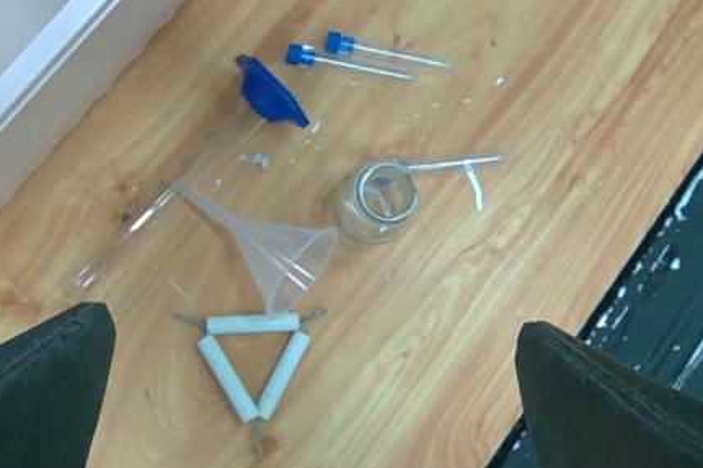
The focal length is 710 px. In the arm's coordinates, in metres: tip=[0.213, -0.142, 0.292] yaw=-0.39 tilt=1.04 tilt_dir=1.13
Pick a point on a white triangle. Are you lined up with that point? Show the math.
White triangle: pixel (253, 359)
Going straight down, the gripper lands at: (279, 345)
Error right in the picture ≈ -0.015 m
Error up in the picture ≈ -0.008 m
Picture right, in the arm's axes = (cos(yaw), sin(yaw)) = (cos(-0.39), sin(-0.39)) = (0.925, -0.380)
Picture up, in the arm's axes = (-sin(yaw), cos(yaw)) = (0.380, 0.925)
Move = error right × picture right + error up × picture up = -0.015 × (0.925, -0.380) + (-0.008) × (0.380, 0.925) = (-0.017, -0.002) m
New position = tip + move = (0.213, -0.142) + (-0.017, -0.002) = (0.196, -0.144) m
Length of the move = √((-0.017)² + (-0.002)²) = 0.017 m
Lined up (within 0.02 m)? 0.017 < 0.02, so yes
